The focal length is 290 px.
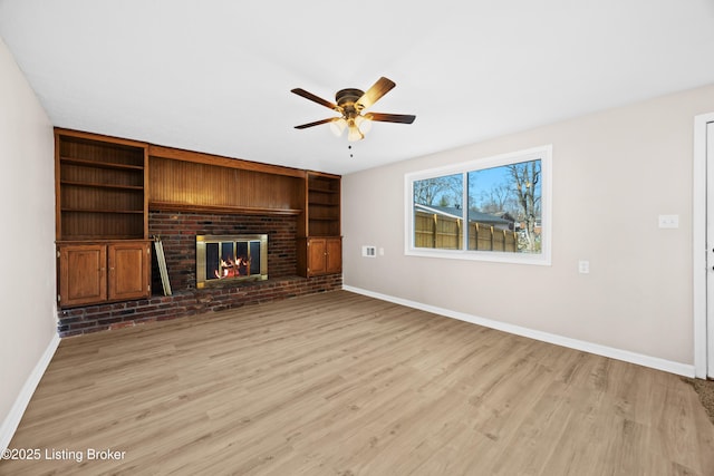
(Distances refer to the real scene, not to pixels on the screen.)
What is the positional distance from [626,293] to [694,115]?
1567 millimetres

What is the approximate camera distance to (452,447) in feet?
5.28

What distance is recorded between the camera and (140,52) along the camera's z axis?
1.89m

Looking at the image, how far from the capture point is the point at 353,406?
6.49 ft

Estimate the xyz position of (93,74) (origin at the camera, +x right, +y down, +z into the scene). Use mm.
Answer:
(-1975, -1228, 2156)

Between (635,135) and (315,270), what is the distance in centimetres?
466

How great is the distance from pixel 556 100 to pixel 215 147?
401 centimetres

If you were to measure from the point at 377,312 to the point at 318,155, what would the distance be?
254 cm

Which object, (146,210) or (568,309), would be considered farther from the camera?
(146,210)

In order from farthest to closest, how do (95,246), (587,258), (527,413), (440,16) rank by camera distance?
(95,246) → (587,258) → (527,413) → (440,16)

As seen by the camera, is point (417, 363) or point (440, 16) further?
point (417, 363)

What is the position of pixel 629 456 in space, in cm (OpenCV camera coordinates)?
(146, 117, 154)

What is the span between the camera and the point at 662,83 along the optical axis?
225 cm

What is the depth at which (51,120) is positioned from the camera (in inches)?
120

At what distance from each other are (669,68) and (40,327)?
17.8 ft

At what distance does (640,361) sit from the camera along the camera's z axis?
2.57 metres

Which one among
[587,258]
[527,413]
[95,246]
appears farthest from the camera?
[95,246]

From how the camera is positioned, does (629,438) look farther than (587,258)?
No

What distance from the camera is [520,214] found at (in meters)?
3.44

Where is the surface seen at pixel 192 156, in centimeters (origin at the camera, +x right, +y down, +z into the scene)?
(-241, -119, 421)

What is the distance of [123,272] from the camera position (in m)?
3.58

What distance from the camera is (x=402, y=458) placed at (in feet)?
5.01

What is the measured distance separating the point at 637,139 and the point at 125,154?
5898mm
